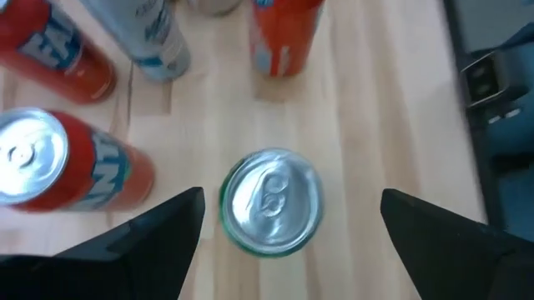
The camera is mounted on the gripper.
1. Suppose the arm on whichever side of the frame is closer handles the red can at x=51, y=174. Is that the right-side arm?
no
2. With a horizontal ruler's zero at the left edge of the photo, which has the larger reading, the green can at x=271, y=201 or the red can at x=51, y=174?
the green can
